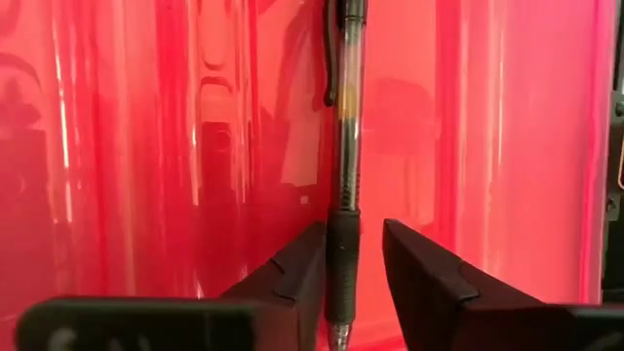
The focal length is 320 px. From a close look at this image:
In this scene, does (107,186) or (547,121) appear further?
(547,121)

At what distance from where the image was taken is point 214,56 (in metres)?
0.092

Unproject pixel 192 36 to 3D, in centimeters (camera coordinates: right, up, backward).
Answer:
(-3.5, 4.0, -8.9)

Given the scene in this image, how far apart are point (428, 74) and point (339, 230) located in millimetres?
75

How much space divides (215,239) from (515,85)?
5.96 inches

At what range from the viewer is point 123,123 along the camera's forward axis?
0.269ft

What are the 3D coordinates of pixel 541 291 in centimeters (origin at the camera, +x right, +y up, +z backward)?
(12.4, -6.1, -17.0)

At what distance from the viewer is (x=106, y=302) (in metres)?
0.036

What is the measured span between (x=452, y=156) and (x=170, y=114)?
11.3 cm

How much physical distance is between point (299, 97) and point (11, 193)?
79 millimetres

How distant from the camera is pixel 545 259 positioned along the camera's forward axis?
17.0cm

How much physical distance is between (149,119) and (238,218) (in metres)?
0.038

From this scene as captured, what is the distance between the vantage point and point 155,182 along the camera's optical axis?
8.7cm

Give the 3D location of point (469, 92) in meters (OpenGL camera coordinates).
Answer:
(0.068, 0.038, -0.138)

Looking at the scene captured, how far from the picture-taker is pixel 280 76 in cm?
10.1

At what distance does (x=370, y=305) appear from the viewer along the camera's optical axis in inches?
4.82

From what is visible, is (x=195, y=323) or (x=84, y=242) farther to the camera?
(x=84, y=242)

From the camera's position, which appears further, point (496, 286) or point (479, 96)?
point (479, 96)

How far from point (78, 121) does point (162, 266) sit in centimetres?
4.3

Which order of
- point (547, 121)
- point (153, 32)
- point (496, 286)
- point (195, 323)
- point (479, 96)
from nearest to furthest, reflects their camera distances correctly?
point (195, 323), point (496, 286), point (153, 32), point (479, 96), point (547, 121)

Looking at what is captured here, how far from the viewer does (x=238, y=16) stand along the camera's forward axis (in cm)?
9.3

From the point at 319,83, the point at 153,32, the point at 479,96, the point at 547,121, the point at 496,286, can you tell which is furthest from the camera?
the point at 547,121

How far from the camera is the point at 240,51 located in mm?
95
